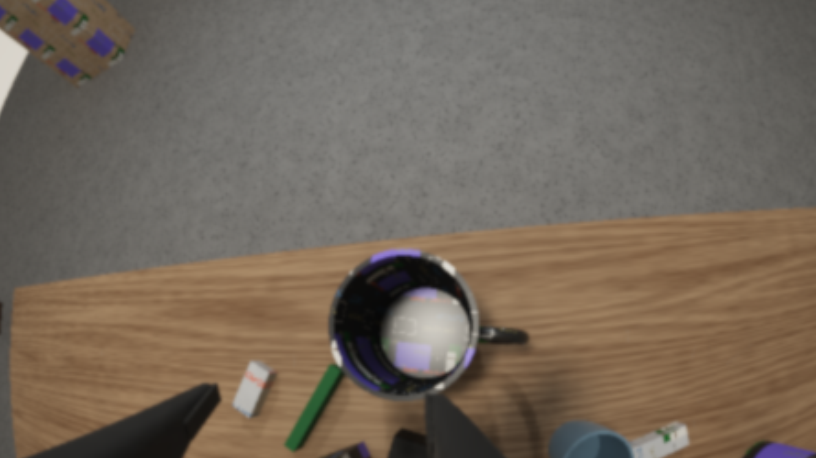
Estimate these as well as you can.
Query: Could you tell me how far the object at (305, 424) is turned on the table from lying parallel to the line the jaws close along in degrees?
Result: 59
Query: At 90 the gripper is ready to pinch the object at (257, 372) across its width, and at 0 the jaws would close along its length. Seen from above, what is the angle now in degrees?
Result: 64
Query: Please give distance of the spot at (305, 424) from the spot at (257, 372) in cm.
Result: 6.8
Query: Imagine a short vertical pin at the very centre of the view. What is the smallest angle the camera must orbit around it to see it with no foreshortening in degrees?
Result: 70
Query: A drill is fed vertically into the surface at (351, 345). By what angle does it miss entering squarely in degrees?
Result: 89
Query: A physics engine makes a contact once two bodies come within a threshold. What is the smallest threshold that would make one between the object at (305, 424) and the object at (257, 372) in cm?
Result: 4.4
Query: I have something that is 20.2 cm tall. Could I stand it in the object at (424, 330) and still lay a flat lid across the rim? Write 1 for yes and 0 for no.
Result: 0
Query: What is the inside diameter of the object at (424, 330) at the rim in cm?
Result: 8.6
